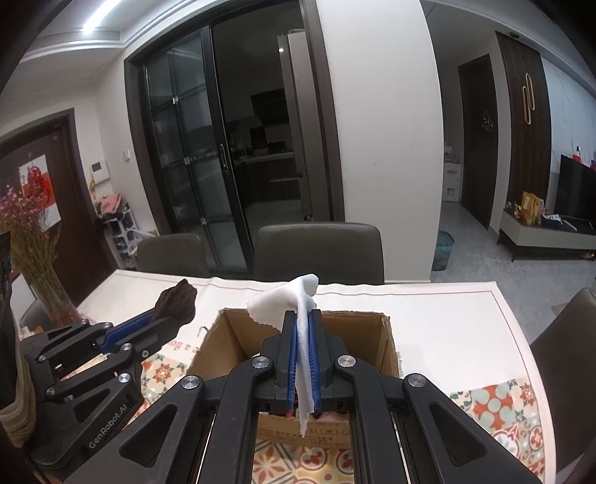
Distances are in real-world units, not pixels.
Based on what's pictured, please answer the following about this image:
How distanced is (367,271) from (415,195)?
829 millimetres

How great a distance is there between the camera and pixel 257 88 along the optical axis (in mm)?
2666

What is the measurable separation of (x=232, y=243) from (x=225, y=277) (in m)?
0.310

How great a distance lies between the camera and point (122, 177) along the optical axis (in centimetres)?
150.0

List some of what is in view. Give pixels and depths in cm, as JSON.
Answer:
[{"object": "white cloth", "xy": [298, 298], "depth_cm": 11.5}]

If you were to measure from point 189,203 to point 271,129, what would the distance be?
218.2 cm

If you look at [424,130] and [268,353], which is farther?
[424,130]

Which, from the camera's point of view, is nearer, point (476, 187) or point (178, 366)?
point (178, 366)

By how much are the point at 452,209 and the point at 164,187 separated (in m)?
3.400

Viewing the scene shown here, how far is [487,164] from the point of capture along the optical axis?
1875 millimetres

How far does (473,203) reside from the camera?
2.391 m

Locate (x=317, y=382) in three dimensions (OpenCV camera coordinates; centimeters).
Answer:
(0.5, 4.3, 7.1)

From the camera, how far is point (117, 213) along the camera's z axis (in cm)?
150.8

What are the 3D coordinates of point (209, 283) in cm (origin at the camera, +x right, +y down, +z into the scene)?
(-27.6, 7.9, 64.6)

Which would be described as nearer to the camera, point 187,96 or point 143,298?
point 143,298

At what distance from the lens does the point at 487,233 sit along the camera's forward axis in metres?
2.005

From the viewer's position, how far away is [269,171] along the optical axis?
127.86 inches

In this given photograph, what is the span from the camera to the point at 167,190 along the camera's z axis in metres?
1.618
